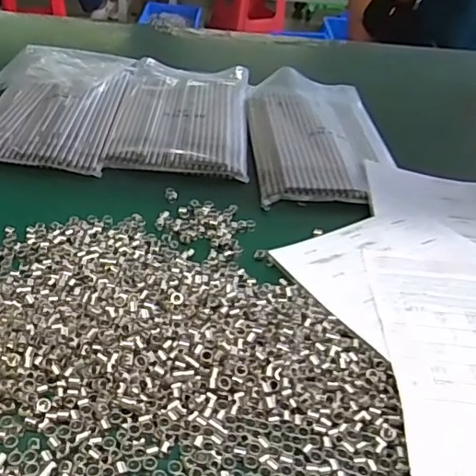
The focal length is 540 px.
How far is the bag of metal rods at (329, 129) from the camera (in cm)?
75.5
